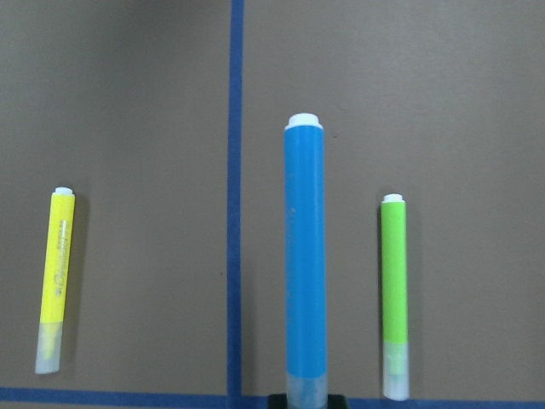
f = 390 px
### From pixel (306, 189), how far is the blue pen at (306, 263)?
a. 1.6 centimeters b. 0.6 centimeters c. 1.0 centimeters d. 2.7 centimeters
d

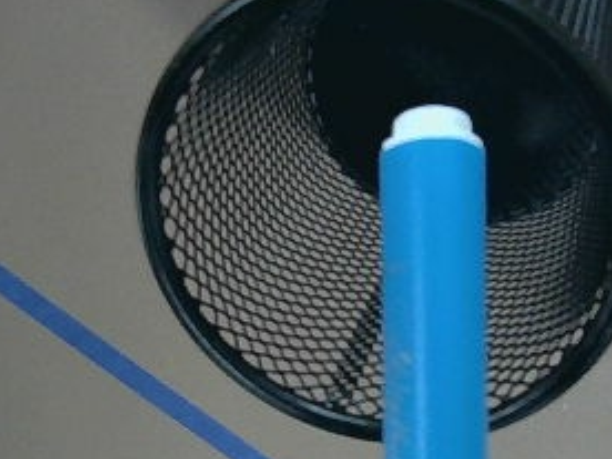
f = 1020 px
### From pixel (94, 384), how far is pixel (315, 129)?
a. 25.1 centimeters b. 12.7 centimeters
b

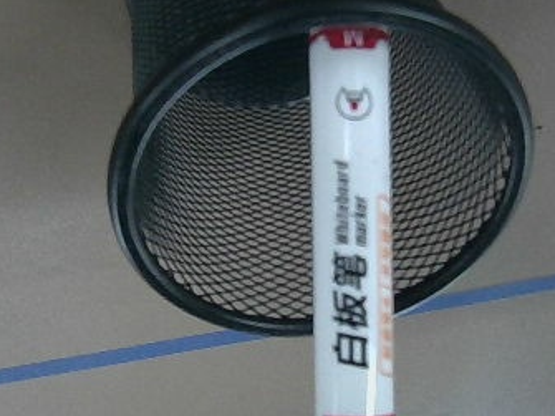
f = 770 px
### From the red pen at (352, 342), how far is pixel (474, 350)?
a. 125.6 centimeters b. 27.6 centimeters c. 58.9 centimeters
b

